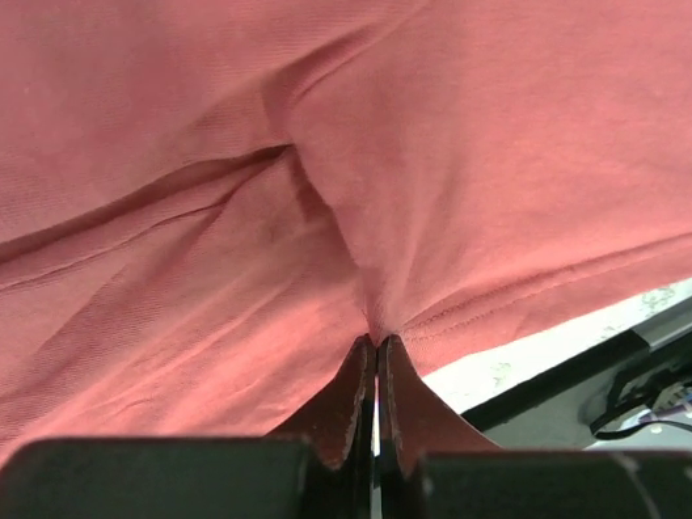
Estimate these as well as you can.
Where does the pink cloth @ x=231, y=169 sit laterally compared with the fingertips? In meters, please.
Left by 0.036 meters
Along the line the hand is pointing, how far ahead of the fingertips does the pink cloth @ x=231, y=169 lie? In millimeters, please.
About 21 millimeters
